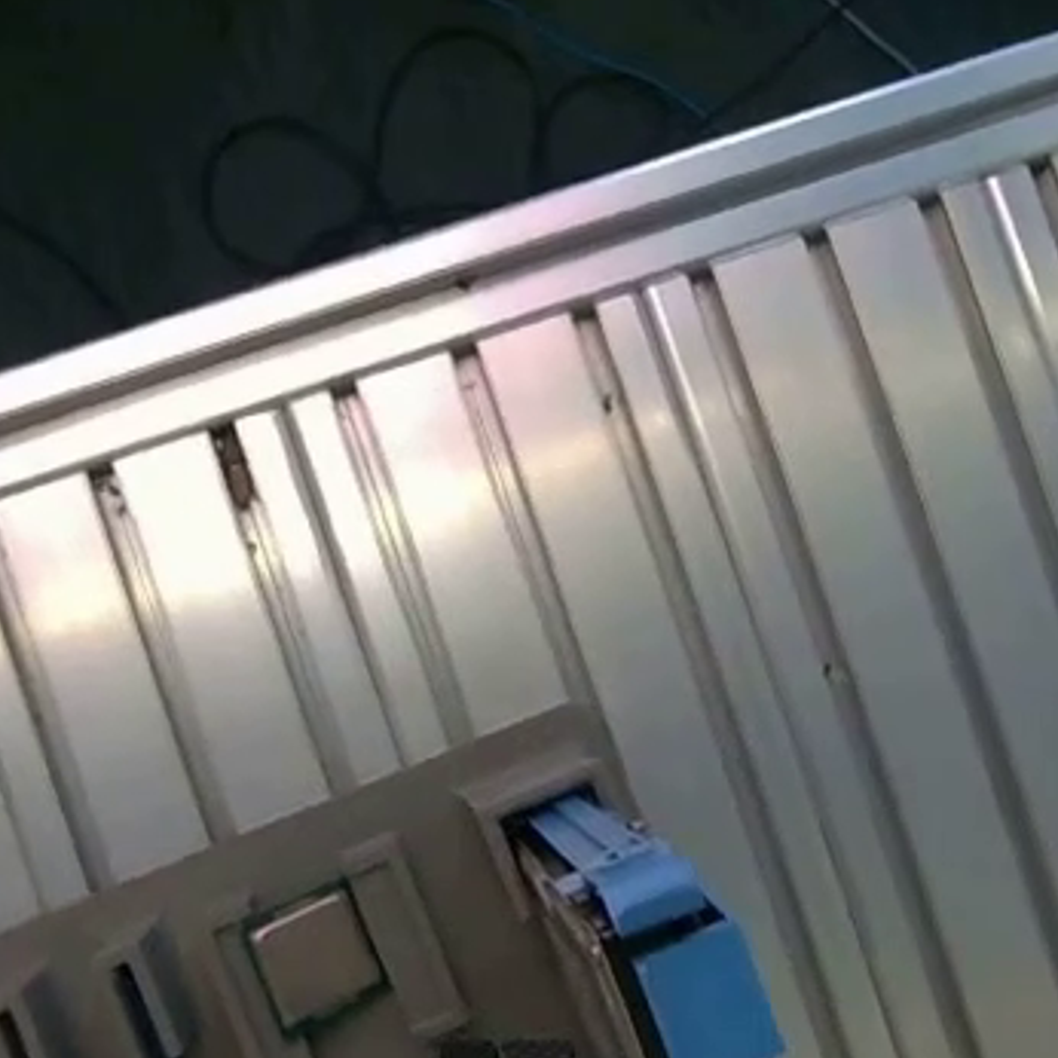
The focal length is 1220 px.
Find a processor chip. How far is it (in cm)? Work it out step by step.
Position in the image: (310, 955)
Endpoints: (294, 907), (338, 1011)
Apparent size = √((338 - 294)² + (1011 - 907)²) = 113 px
Real size ≈ 3.3 cm
Distance = focal length · real size / apparent size = 1220 · 3.3 / 113 = 35.6 cm
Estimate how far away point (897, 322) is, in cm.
38.8
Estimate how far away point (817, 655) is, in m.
0.388
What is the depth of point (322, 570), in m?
0.378
